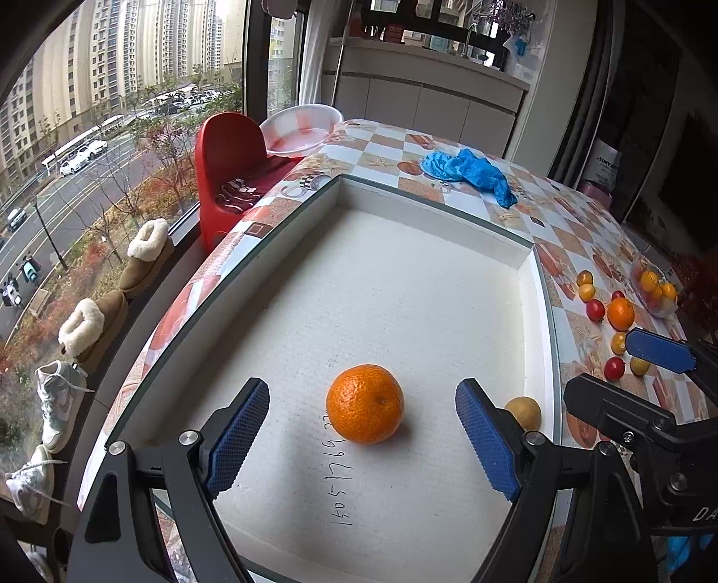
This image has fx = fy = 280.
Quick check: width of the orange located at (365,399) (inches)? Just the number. 1.4
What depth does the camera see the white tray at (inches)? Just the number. 8.5
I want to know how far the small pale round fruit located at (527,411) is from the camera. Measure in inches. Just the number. 5.2
